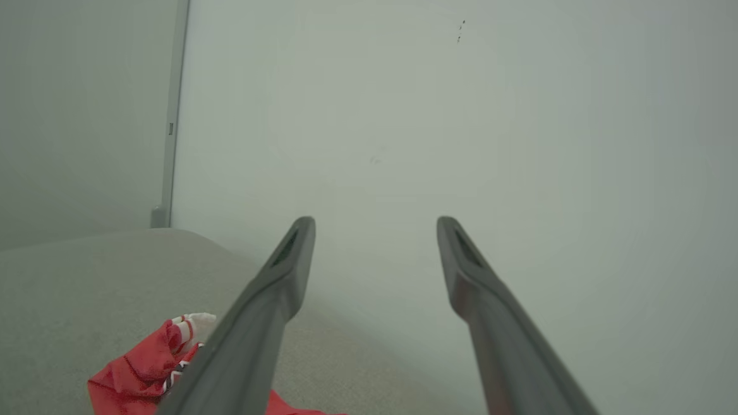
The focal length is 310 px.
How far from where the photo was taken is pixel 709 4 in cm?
35.8

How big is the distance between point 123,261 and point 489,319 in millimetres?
609

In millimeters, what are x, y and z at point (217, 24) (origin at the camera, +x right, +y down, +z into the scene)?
(-412, -496, 831)

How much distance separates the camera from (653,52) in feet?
1.29

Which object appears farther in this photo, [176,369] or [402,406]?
[402,406]

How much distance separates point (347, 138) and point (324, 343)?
402mm

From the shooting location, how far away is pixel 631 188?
42.0 centimetres

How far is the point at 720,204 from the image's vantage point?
37.1 cm

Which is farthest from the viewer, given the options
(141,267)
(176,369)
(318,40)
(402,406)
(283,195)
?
(283,195)

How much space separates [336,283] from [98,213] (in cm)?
75.1

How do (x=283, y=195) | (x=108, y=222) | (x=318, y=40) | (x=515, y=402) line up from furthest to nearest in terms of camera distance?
(x=108, y=222) > (x=283, y=195) > (x=318, y=40) > (x=515, y=402)

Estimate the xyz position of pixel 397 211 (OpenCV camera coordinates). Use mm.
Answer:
(57, 7, 609)

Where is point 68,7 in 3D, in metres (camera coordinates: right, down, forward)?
(-0.676, -0.451, 0.660)

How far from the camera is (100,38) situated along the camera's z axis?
2.402 ft

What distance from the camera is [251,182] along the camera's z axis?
83.0cm

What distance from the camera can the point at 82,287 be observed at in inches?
16.43

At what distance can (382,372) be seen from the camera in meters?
0.42

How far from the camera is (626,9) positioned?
405mm

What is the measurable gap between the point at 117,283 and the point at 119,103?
0.63 meters

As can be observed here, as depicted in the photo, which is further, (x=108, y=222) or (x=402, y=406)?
(x=108, y=222)

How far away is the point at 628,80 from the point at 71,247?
0.90 meters

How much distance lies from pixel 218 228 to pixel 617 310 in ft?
3.14

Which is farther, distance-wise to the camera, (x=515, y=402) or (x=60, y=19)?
(x=60, y=19)
